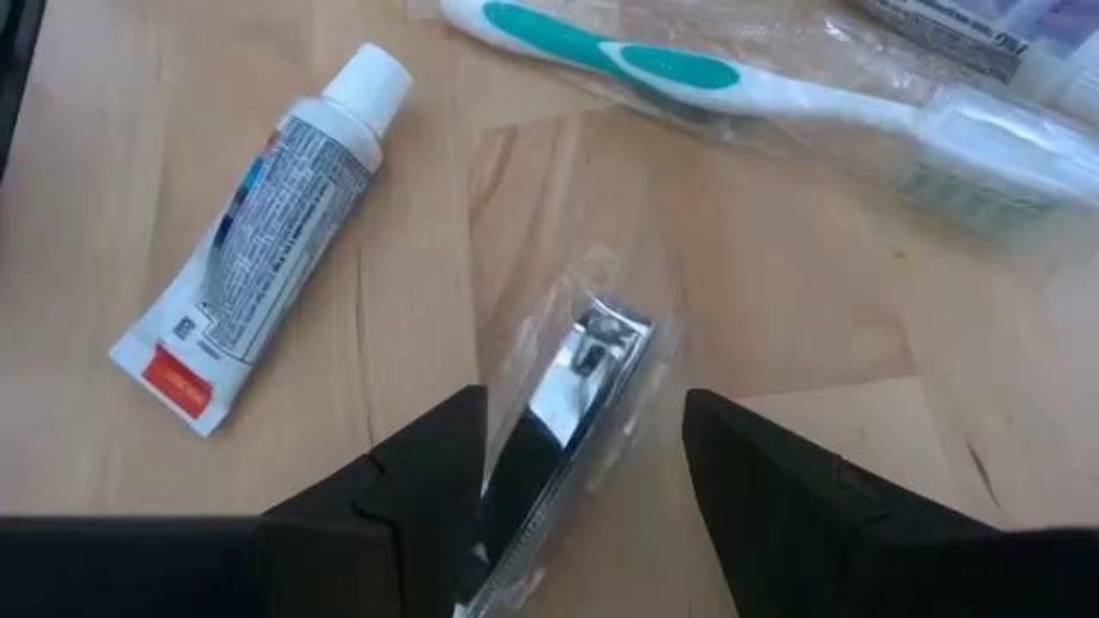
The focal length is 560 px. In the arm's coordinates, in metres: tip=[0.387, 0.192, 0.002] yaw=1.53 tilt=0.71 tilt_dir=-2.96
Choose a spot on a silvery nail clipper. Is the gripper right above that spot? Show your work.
Silvery nail clipper: at (576, 369)
Where the gripper would land: (601, 412)
Offset right in the image ~ -0.004 m
Offset up in the image ~ 0.009 m
Image right, in the arm's axes = (cos(yaw), sin(yaw)) = (cos(1.53), sin(1.53)) = (0.041, 0.999)
Image up, in the arm's axes = (-sin(yaw), cos(yaw)) = (-0.999, 0.041)
Move = offset right * image right + offset up * image up = -0.004 * (0.041, 0.999) + 0.009 * (-0.999, 0.041) = (-0.009, -0.004) m
Goal = tip + move = (0.387, 0.192) + (-0.009, -0.004) = (0.378, 0.188) m
Length of the move = sqrt((-0.009)**2 + (-0.004)**2) = 0.010 m
Lined up (within 0.02 m)? 0.010 < 0.02, so yes
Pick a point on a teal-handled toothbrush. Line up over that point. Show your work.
Teal-handled toothbrush: at (687, 78)
Where the gripper would land: (601, 412)
Offset right in the image ~ 0.023 m
Offset up in the image ~ 0.077 m
Image right, in the arm's axes = (cos(yaw), sin(yaw)) = (cos(1.53), sin(1.53)) = (0.041, 0.999)
Image up, in the arm's axes = (-sin(yaw), cos(yaw)) = (-0.999, 0.041)
Move = offset right * image right + offset up * image up = 0.023 * (0.041, 0.999) + 0.077 * (-0.999, 0.041) = (-0.076, 0.026) m
Goal = tip + move = (0.387, 0.192) + (-0.076, 0.026) = (0.311, 0.218) m
Length of the move = sqrt((-0.076)**2 + 0.026**2) = 0.080 m
Already lined up (within 0.02 m)? 0.080 >= 0.02, so no
